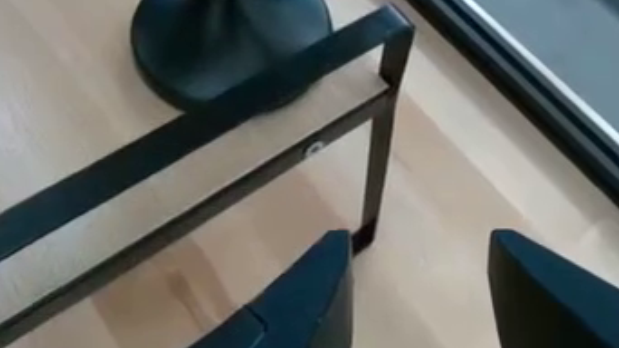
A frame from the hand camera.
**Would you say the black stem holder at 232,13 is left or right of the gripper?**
left

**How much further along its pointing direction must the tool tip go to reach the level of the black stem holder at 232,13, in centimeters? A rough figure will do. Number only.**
10

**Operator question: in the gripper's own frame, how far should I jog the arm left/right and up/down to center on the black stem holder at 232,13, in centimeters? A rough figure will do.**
left by 6 and up by 3

